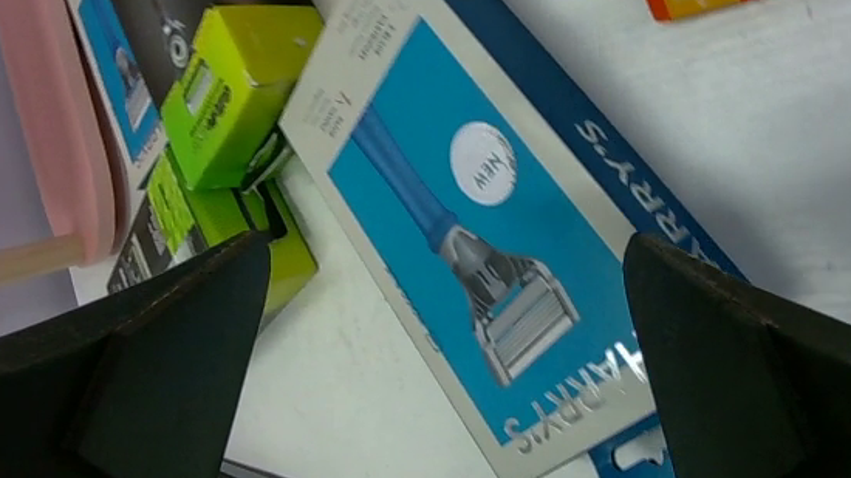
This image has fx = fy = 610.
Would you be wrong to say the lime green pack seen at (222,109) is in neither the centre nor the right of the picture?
no
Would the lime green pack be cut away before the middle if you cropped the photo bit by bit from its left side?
yes
